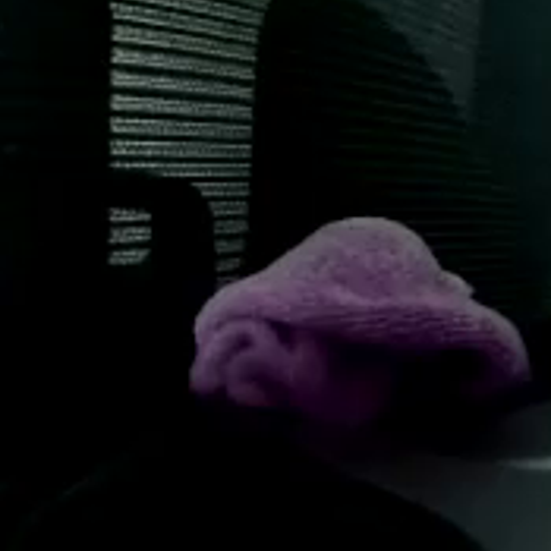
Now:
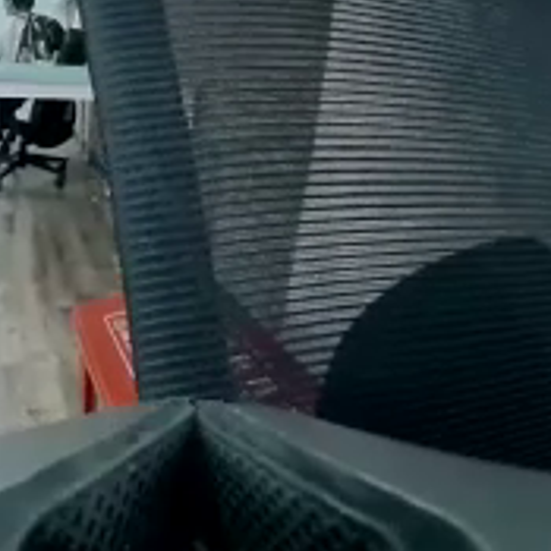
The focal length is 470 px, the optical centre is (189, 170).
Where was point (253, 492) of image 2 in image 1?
on the gripper
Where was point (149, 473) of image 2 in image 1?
on the gripper
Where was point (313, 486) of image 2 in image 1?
on the gripper
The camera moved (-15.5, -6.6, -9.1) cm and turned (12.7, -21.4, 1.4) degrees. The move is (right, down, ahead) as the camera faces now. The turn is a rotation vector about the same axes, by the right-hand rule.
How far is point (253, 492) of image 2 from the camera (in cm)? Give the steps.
Match in image 1: it moves with the camera, so can't triangulate
Depth ≈ 8.3 cm
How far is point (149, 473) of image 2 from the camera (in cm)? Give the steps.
Match in image 1: it moves with the camera, so can't triangulate
Depth ≈ 8.6 cm
